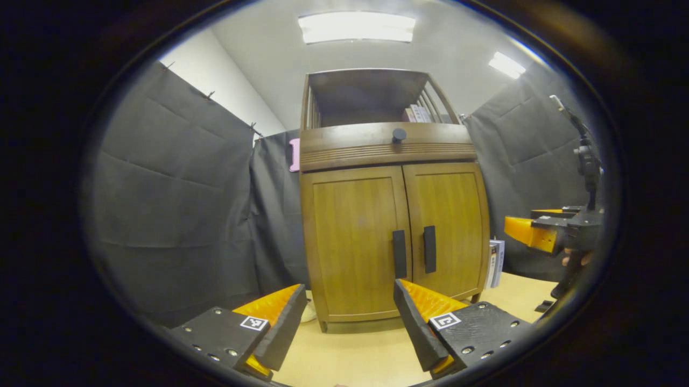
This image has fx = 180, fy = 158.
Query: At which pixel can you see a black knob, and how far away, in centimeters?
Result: (399, 134), 41.0 cm
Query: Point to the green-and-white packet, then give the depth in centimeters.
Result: No green-and-white packet in view, so I can't say.
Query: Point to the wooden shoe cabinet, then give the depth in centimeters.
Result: (393, 236), 38.6 cm
